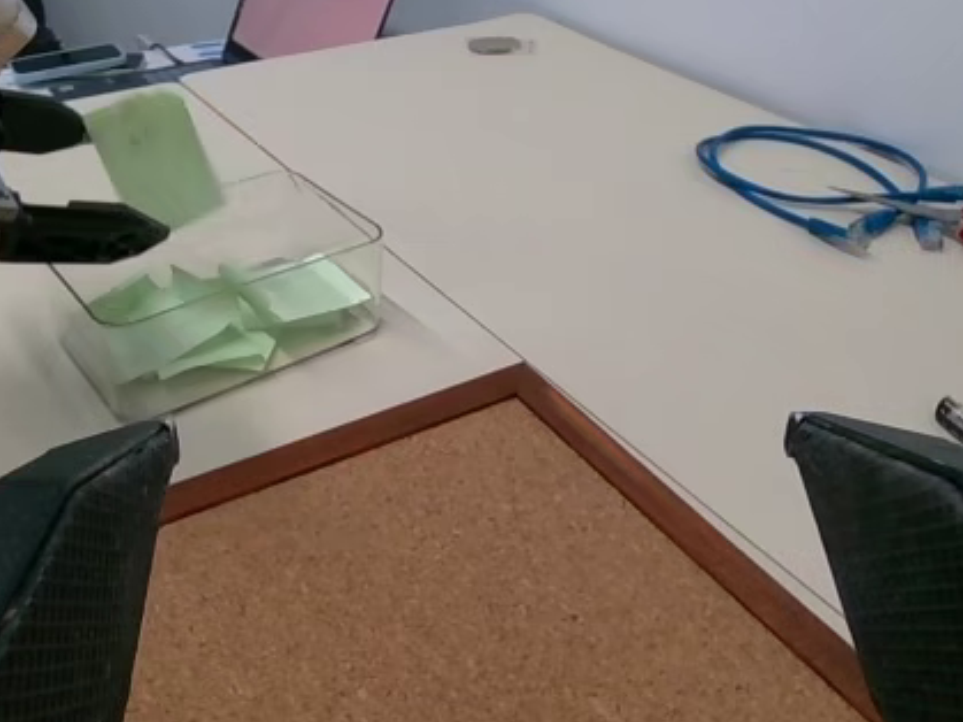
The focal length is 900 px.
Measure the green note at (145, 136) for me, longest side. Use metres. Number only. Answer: 0.071
